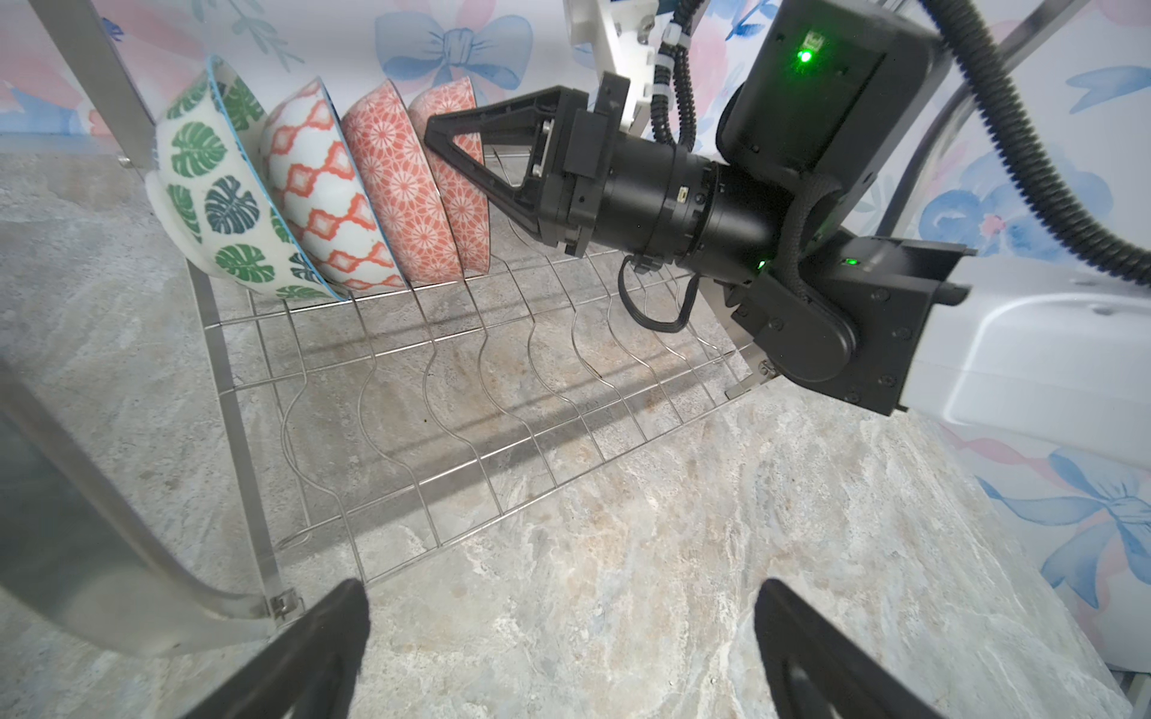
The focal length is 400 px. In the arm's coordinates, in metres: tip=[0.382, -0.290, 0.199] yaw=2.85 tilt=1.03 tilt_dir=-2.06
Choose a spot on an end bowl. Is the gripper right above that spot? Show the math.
End bowl: pixel (464, 229)
Going straight down, the gripper lands at: (468, 617)
Offset right in the picture ~ -0.037 m
Offset up in the picture ~ 0.193 m
Picture right, in the arm's axes = (cos(yaw), sin(yaw)) = (cos(2.85), sin(2.85)) = (-0.958, 0.287)
Picture up, in the arm's axes = (-sin(yaw), cos(yaw)) = (-0.287, -0.958)
Move = offset right * picture right + offset up * picture up = -0.037 * (-0.958, 0.287) + 0.193 * (-0.287, -0.958) = (-0.020, -0.196) m
Goal = tip + move = (0.382, -0.290) + (-0.020, -0.196) = (0.362, -0.486) m
Length of the move = sqrt((-0.020)**2 + (-0.196)**2) = 0.197 m
Lined up (within 0.02 m)? 0.197 >= 0.02, so no
